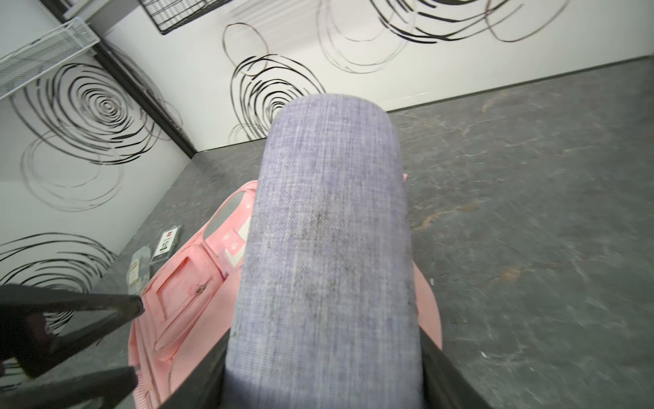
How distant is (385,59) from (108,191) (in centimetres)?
82.2

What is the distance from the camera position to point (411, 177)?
408mm

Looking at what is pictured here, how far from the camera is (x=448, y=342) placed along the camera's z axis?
0.828 feet

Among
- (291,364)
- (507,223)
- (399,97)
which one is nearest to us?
(291,364)

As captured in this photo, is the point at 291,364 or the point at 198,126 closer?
the point at 291,364

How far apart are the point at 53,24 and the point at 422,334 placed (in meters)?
0.985

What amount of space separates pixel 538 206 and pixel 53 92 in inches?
40.61

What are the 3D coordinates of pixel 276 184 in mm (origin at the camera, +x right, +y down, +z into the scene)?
(-16, -6, 84)

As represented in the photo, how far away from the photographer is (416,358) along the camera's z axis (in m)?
0.068

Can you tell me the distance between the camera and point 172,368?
0.258 m

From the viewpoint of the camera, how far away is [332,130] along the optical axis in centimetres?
8.6

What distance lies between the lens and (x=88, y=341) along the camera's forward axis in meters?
0.170

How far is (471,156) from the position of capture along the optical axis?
1.271 ft

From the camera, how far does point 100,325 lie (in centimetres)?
17.2

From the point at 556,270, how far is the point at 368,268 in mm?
316

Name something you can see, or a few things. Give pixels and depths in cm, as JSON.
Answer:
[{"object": "purple-grey fabric case", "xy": [329, 230], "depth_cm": 7.3}]

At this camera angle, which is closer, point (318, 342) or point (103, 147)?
point (318, 342)

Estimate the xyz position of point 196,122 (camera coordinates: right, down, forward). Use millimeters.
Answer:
(-434, -265, 804)
